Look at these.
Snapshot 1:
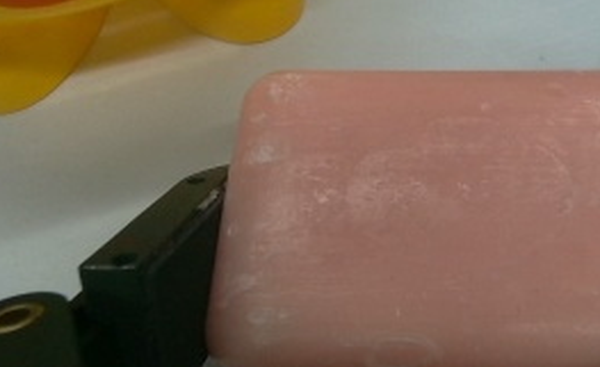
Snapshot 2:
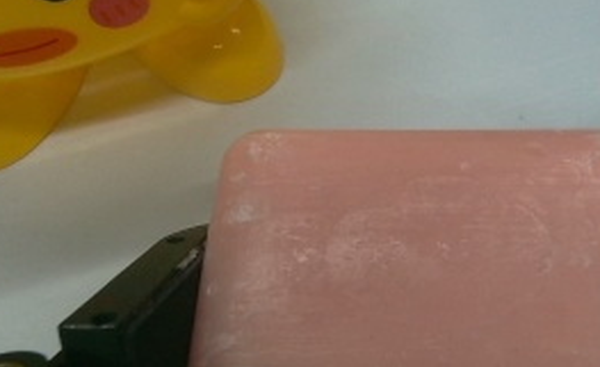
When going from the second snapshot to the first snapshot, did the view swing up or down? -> down
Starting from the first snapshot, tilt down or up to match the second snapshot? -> up
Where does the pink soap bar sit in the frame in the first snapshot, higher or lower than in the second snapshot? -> higher
